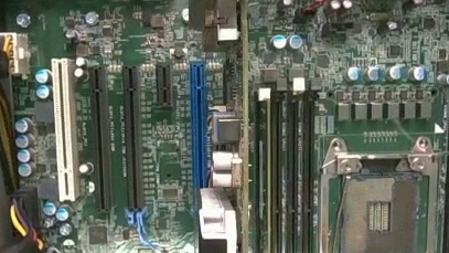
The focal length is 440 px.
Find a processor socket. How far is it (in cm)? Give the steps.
Location: (383, 218)
Edge pixels: (321, 213), (436, 213)
Size in pixels = 436 − 321 = 115 px
Real size ≈ 7.7 cm
Distance from the camera = focal length × real size / size in pixels = 440 × 7.7 / 115 = 29.5 cm
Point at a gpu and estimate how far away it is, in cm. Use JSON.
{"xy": [217, 234], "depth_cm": 13.2}
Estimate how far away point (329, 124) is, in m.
0.275
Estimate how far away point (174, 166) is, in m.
0.277
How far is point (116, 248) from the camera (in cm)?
28.2
